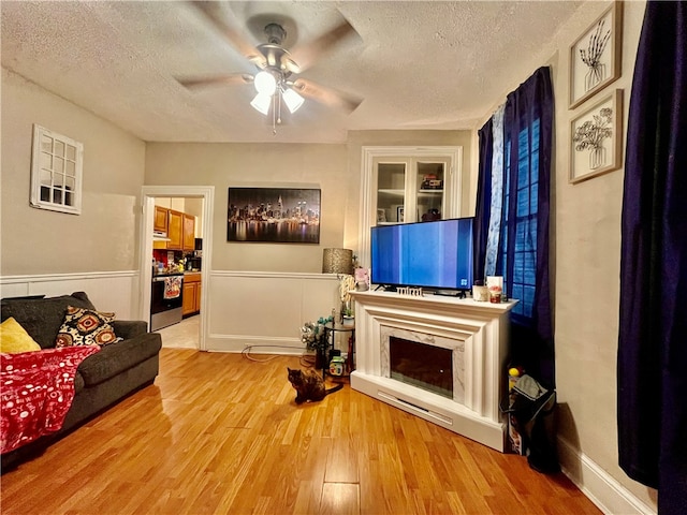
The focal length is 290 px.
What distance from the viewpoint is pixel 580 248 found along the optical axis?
61.9 inches

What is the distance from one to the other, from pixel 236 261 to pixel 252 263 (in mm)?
211

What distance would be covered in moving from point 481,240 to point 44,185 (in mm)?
3909

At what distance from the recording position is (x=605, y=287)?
1.41m

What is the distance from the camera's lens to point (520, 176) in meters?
2.05

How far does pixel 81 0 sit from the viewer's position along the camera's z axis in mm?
1631

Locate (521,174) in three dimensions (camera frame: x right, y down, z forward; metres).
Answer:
(1.24, -0.58, 2.04)

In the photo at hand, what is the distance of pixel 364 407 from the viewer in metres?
2.34

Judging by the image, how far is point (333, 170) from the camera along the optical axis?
3.64 metres

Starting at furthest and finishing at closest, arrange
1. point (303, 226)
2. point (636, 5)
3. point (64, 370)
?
point (303, 226) → point (64, 370) → point (636, 5)

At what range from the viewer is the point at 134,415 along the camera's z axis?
6.97ft

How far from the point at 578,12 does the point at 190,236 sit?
6.26m

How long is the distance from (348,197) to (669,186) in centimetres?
245

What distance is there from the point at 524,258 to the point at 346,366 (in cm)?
188

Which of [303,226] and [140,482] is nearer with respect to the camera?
[140,482]

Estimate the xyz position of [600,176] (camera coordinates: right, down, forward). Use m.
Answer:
(1.29, -0.41, 1.46)

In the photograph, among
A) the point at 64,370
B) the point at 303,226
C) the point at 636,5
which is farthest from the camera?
the point at 303,226

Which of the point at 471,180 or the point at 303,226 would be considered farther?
the point at 303,226

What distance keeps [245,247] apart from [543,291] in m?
3.14

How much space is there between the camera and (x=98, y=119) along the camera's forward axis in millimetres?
3078

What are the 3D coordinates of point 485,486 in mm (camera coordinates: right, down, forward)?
(732, 1179, 1500)

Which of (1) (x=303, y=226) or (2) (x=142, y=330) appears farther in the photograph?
(1) (x=303, y=226)

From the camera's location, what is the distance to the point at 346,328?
2811 millimetres
